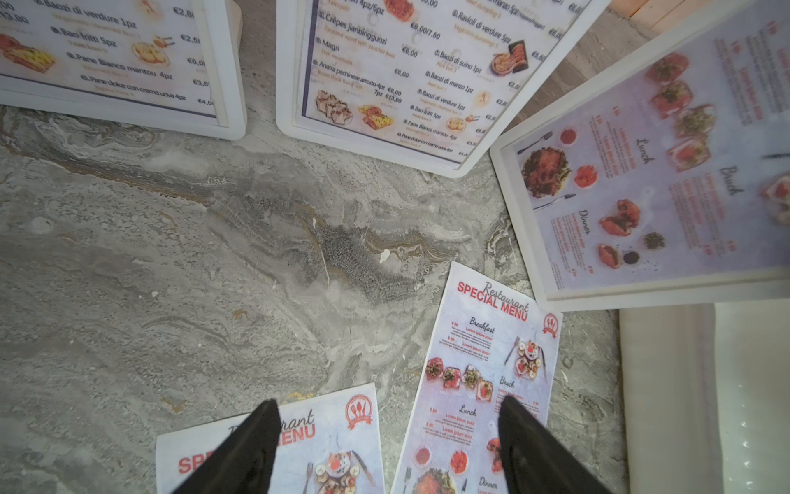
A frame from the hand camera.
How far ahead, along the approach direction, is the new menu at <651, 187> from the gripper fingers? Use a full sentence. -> The remaining forward travel before the fingers are even with the new menu at <651, 187> is 138 millimetres.
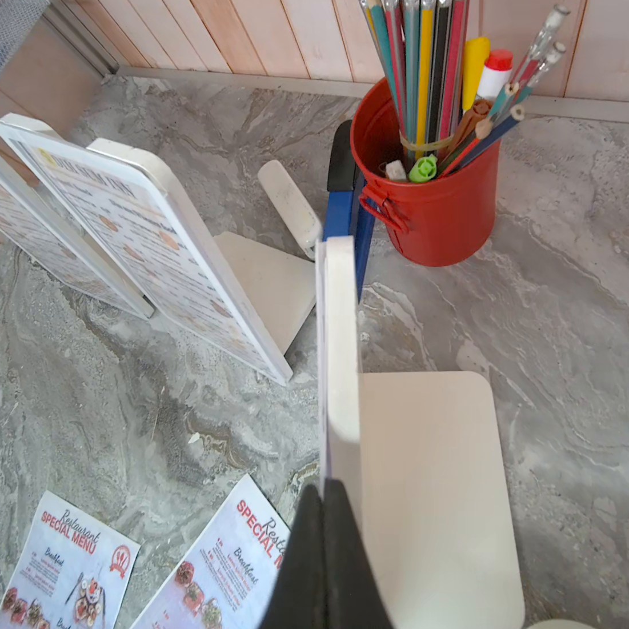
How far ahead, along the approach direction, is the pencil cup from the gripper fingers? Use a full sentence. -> The remaining forward travel before the fingers are even with the pencil cup is 191 millimetres.
